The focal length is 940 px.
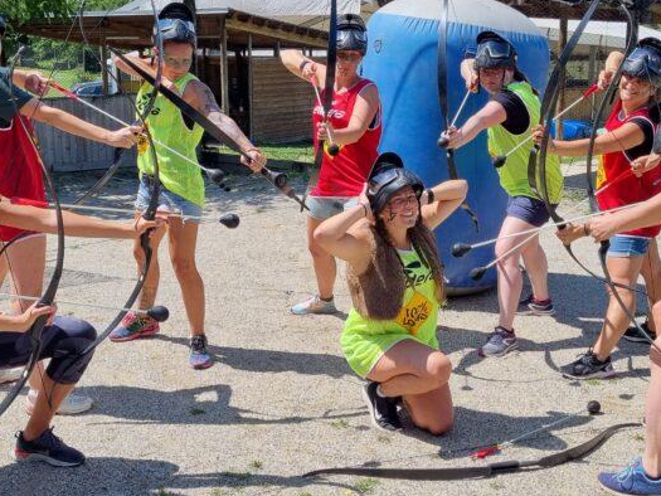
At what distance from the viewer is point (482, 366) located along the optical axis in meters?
5.64

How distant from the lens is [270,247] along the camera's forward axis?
9232 mm

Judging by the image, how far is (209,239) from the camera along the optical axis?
31.6 feet

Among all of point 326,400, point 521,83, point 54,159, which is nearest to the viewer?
point 326,400

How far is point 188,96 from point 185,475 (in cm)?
232

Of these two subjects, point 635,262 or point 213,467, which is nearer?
point 213,467

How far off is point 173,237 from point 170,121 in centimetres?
70

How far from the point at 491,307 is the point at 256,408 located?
2.60 metres

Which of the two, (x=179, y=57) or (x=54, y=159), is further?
(x=54, y=159)

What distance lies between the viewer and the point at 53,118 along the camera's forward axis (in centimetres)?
490

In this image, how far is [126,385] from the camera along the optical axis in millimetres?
5256

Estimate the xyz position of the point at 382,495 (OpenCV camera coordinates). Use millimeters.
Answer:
(216, 1037, 3922)

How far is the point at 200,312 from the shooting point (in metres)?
5.63

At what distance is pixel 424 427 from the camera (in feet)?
15.0

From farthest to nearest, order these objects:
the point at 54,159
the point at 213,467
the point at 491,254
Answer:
1. the point at 54,159
2. the point at 491,254
3. the point at 213,467

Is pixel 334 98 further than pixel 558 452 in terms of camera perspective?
Yes

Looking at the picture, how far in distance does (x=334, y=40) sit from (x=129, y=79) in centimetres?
1799

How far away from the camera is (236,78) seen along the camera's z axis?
68.1 ft

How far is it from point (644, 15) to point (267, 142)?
922 centimetres

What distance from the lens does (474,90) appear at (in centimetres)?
622

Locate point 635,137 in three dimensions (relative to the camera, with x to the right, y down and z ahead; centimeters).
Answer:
(168, -61, 518)

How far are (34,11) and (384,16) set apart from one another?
8.70m

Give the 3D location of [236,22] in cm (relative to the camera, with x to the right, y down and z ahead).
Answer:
(-166, -397, 1652)
